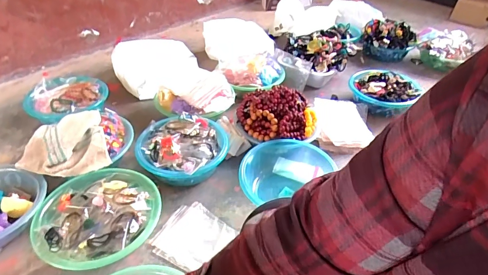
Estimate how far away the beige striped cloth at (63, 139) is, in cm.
79.0
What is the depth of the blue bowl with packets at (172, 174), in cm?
84.3
